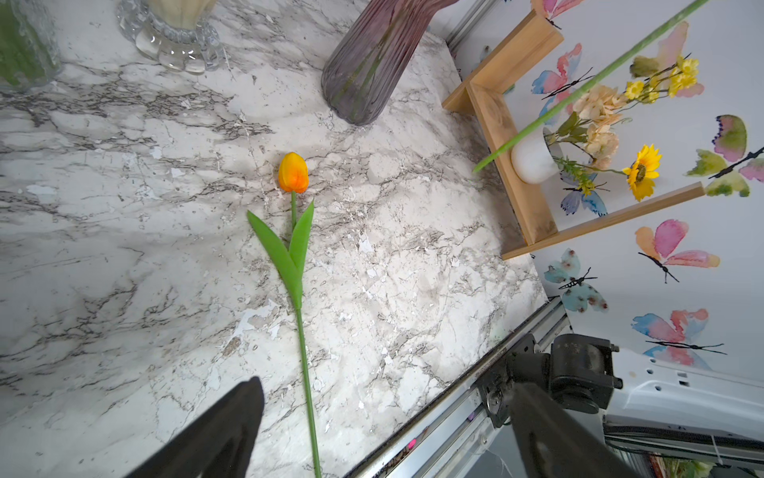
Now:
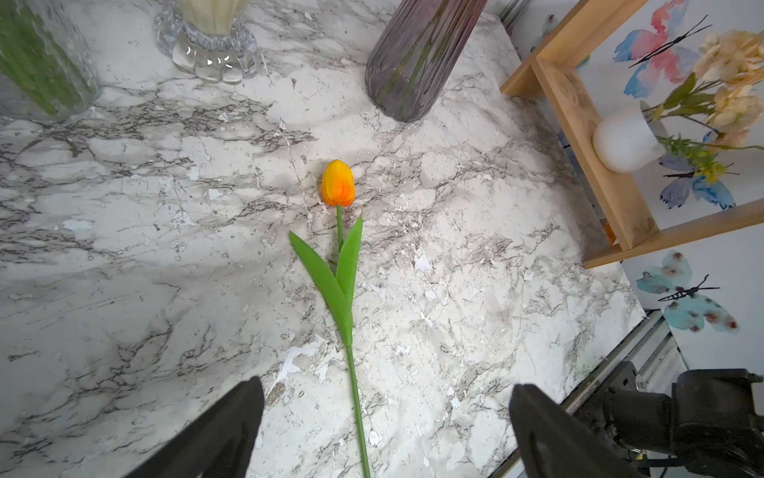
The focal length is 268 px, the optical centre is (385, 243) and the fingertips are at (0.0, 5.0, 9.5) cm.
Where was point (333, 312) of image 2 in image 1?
[285, 282]
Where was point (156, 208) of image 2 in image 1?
[120, 181]
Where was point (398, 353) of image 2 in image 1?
[341, 319]
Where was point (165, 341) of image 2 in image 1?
[130, 298]
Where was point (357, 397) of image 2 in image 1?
[305, 352]
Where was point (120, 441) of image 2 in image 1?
[88, 379]
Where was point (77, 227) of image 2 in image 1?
[41, 192]
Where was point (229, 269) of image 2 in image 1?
[190, 240]
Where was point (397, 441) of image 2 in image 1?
[337, 388]
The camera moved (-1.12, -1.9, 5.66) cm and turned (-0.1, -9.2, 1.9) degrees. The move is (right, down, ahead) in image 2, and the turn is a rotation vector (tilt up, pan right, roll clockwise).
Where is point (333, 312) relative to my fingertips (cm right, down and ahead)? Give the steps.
Match in image 1: (285, 282)
Lens distortion: small
Corrected for the turn = (285, 282) rotated by (0.1, 9.2, -1.9) degrees = (333, 282)
Shift in y = 282 - 312 = -30 px
Pixels from centre = 282 - 243 = 39 px
Depth = (focal length × move down - pixels from centre × move ahead) / shift = (268 × (-1.9) - 39 × 5.66) / (-30) = (-509.2 - 220.74) / (-30) = -729.94 / (-30) = 24.3 cm
Right of the camera ≈ -4.7 cm
Down from the camera ≈ 5.8 cm
From the fingertips = (right, down, depth) - fingertips = (-4.7, 5.8, 24.3) - (0.0, 5.0, 9.5) = (-4.7, 0.8, 14.8) cm
Would the fingertips close on that exact spot? no
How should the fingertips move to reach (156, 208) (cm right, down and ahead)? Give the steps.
Match in image 1: (120, 181)
Lens distortion: small
Corrected for the turn = (120, 181) rotated by (0.1, 9.2, -1.9) degrees = (192, 195)
Shift in x = 192 - 156 = 36 px
Pixels from centre = 192 - 385 = -193 px
Depth = (focal length × move right - pixels from centre × move ahead) / shift = (268 × (-1.12) - (-193) × 5.66) / 36 = (-300.16 - (-1092.38)) / 36 = 792.22 / 36 = 22.0 cm
Right of the camera ≈ -18.9 cm
Down from the camera ≈ -2.7 cm
From the fingertips = (right, down, depth) - fingertips = (-18.9, -2.7, 22.0) - (0.0, 5.0, 9.5) = (-18.9, -7.7, 12.5) cm
Would the fingertips close on that exact spot? no
